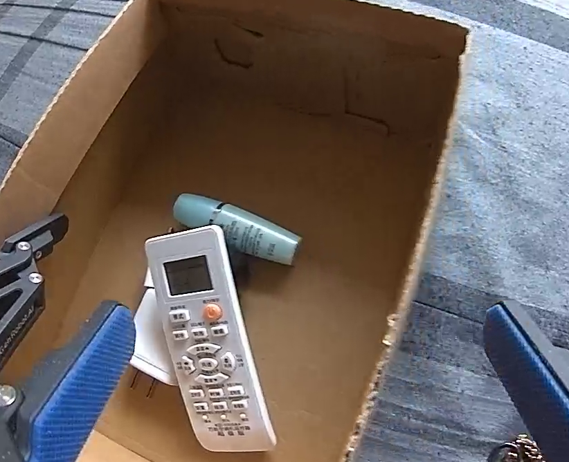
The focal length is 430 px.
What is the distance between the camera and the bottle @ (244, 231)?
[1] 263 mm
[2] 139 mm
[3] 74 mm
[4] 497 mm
1

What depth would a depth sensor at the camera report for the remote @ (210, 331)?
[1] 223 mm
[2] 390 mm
1

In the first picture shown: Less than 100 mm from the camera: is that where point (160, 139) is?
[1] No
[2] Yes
1

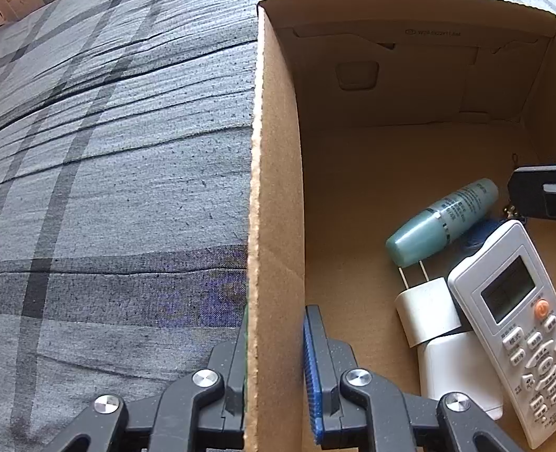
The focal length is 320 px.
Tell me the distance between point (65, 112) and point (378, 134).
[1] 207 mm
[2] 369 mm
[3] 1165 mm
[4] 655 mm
2

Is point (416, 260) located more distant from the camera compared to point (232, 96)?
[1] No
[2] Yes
1

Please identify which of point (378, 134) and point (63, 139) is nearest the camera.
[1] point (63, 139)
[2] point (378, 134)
2

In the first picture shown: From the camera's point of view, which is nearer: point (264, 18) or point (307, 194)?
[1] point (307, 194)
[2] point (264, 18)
2

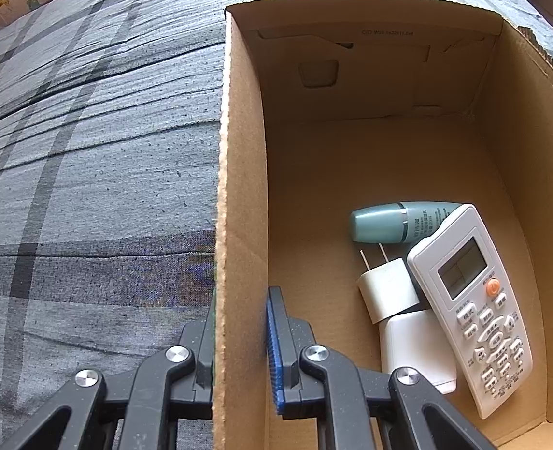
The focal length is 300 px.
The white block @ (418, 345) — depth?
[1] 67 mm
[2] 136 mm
2

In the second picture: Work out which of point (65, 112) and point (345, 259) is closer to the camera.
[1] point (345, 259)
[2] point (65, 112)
1

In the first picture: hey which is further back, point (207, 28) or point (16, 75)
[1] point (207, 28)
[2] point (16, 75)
2

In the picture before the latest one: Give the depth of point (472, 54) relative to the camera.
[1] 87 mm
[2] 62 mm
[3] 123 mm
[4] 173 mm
4

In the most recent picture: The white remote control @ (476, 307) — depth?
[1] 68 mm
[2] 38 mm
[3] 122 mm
3

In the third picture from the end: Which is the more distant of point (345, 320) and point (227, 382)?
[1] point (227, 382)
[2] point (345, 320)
2

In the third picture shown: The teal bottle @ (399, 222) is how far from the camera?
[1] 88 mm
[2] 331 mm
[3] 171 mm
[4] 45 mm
3

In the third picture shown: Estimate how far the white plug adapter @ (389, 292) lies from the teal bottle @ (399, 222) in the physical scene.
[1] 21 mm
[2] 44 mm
2

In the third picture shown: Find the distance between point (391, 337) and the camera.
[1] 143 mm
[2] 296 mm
1

